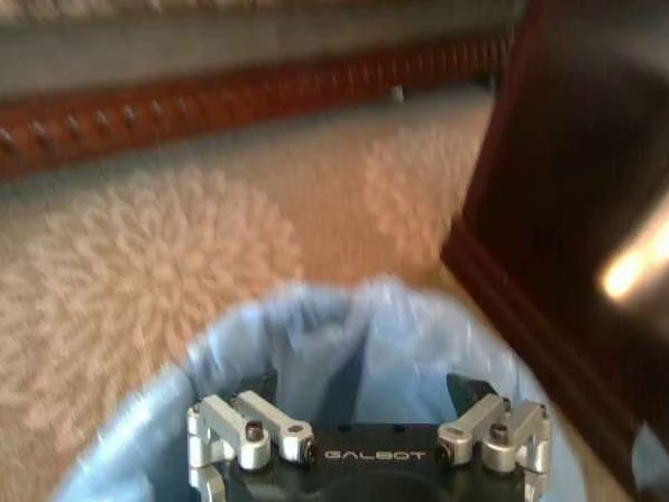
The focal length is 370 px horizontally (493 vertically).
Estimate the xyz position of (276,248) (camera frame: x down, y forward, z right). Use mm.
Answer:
(-2, 644, -100)

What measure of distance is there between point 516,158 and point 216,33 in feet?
1.641

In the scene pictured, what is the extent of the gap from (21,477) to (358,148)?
0.709 meters

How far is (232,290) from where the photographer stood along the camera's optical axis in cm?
58.1

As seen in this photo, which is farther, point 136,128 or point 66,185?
point 66,185

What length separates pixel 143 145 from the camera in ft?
2.065

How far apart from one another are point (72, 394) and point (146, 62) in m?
0.379

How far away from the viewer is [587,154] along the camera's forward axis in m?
0.447

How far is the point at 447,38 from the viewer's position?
0.905 m

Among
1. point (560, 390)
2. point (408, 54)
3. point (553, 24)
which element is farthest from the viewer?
point (408, 54)

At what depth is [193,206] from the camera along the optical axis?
0.685m

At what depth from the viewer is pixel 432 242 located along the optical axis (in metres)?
0.700

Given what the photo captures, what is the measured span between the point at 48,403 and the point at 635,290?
2.343ft

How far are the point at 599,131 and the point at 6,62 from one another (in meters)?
0.762

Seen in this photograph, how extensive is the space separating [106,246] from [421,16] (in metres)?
0.726

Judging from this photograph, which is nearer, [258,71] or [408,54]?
[258,71]

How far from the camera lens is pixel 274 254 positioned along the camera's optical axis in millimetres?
636

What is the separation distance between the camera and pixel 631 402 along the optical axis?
432 millimetres

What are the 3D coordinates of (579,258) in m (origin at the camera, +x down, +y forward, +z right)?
(0.008, 0.469, 0.323)

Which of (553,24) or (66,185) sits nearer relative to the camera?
(553,24)

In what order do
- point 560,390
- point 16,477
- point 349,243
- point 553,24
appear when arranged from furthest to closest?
point 349,243 > point 560,390 > point 553,24 > point 16,477

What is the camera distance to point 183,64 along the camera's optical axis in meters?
0.615

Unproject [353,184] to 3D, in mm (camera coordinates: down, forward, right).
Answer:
(-105, 778, 40)
